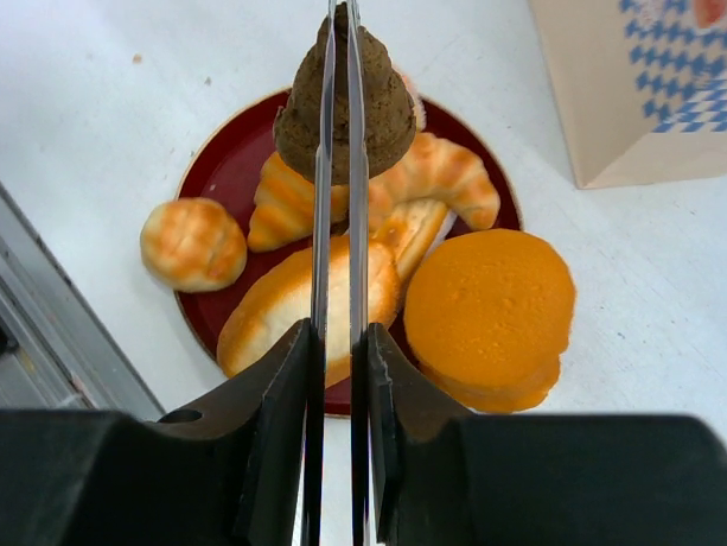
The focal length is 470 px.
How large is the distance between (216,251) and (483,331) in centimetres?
20.4

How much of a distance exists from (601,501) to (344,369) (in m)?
0.29

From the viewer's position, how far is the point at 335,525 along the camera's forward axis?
0.36 metres

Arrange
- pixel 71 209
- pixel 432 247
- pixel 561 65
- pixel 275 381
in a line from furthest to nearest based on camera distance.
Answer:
pixel 561 65, pixel 71 209, pixel 432 247, pixel 275 381

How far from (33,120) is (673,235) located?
614mm

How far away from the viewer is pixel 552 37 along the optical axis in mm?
459

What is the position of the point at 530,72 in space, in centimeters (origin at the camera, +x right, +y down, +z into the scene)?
(17.1, -20.4, 47.7)

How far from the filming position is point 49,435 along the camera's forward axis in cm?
3.3

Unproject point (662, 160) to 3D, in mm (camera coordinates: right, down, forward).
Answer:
(255, -96, 396)

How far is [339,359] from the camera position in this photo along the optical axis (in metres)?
0.30

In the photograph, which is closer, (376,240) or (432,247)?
(376,240)

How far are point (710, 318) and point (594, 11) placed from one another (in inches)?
11.43

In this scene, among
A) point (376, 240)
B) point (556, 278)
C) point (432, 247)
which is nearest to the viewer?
point (556, 278)

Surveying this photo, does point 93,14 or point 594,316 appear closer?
point 594,316

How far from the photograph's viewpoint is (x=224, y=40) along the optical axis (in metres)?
0.47

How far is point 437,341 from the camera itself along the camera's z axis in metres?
0.31

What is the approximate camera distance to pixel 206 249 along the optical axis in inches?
13.69

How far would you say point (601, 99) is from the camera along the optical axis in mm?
393

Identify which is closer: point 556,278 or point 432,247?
point 556,278

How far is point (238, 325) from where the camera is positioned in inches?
12.44

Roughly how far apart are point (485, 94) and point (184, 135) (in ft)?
0.97

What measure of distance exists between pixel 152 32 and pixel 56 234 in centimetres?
22.4

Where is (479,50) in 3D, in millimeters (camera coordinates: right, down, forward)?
(120, -229, 481)
